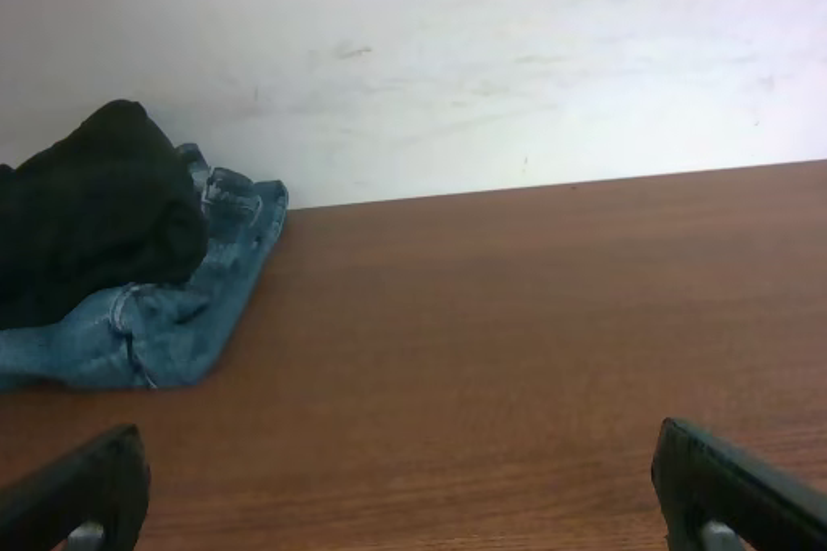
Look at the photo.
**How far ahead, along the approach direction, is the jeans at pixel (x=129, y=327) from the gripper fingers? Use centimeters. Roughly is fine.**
21 cm

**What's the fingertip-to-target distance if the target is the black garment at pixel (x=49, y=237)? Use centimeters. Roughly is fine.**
39 cm

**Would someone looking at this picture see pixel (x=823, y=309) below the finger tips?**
no

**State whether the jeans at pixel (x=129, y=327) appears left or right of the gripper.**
left

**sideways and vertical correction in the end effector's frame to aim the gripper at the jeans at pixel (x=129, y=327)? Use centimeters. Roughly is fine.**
left: 18 cm, down: 11 cm

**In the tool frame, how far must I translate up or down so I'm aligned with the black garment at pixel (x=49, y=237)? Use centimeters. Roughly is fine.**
down: 8 cm

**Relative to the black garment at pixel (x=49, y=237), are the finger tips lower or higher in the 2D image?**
lower

